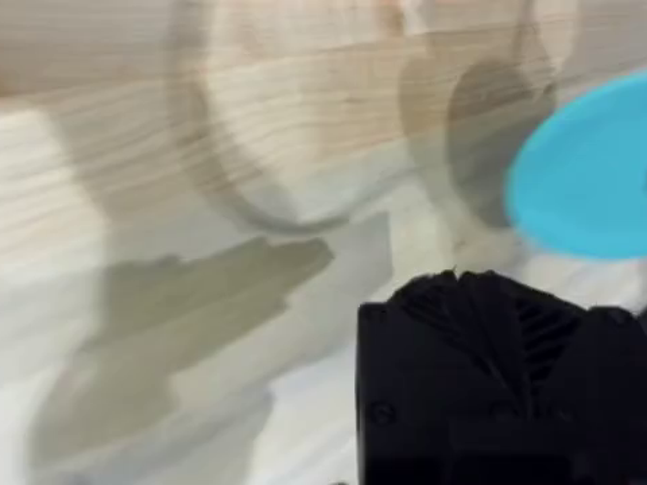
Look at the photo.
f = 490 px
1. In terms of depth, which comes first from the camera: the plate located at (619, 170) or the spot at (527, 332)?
the spot at (527, 332)
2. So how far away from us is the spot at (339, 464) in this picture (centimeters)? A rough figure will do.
28 cm
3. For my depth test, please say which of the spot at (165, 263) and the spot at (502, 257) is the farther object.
the spot at (502, 257)
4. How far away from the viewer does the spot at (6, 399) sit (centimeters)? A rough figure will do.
18 cm
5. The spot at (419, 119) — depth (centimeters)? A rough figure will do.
25 cm
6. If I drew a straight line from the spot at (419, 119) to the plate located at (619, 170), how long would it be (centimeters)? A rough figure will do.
10 cm
